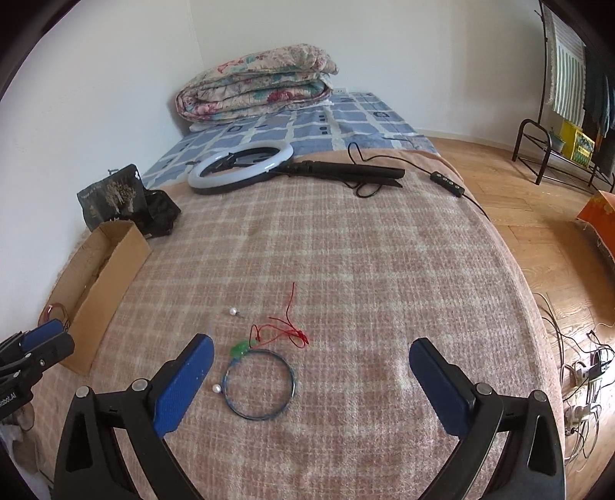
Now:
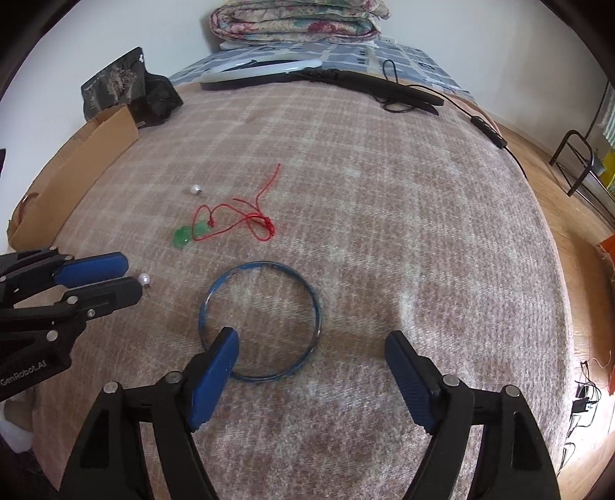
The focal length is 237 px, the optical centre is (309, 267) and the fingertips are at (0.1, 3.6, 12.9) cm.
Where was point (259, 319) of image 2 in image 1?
[311, 398]
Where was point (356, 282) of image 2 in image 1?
[367, 361]
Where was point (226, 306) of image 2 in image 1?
[288, 394]
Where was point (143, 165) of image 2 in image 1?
[171, 285]
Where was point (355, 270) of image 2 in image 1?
[365, 353]
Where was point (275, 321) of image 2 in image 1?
[321, 396]
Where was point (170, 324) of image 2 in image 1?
[249, 414]
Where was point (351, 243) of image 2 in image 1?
[358, 336]
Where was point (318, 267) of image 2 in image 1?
[341, 357]
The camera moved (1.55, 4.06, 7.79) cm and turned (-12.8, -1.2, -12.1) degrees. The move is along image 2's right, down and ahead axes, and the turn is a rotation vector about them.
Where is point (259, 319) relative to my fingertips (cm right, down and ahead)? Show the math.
In image 1: (311, 398)
Lens distortion: large, but it mostly cancels out here
Corrected for the turn = (311, 398) rotated by (12.8, 1.2, 12.1) degrees = (296, 334)
Shift in x = 296 - 259 = 37 px
Pixels from centre = 296 - 309 = -13 px
Depth = (focal length * move right - pixels from centre * move ahead) / shift = (237 * 1.55 - (-13) * 7.79) / 37 = (367.35 - (-101.27)) / 37 = 468.62 / 37 = 12.7 cm
Right of the camera = (x - centre x) * depth / focal length = (259 - 309) * 12.7 / 237 = -2.7 cm
Down from the camera = (y - centre y) * depth / focal length = (319 - 267) * 12.7 / 237 = 2.8 cm
From the fingertips = (right, down, depth) - fingertips = (-2.7, 2.8, 12.7) - (0.1, 3.6, 12.9) = (-2.8, -0.8, -0.2) cm
Between the fingers? maybe
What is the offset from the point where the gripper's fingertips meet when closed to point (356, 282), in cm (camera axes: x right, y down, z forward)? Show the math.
In image 1: (367, 361)
Lens distortion: too large to triangulate
Depth: about 13.8 cm
Right of the camera = (x - centre x) * depth / focal length = (356 - 309) * 13.8 / 237 = 2.7 cm
Down from the camera = (y - centre y) * depth / focal length = (282 - 267) * 13.8 / 237 = 0.9 cm
From the fingertips = (right, down, depth) - fingertips = (2.7, 0.9, 13.8) - (0.1, 3.6, 12.9) = (2.6, -2.7, 0.9) cm
Between the fingers? no
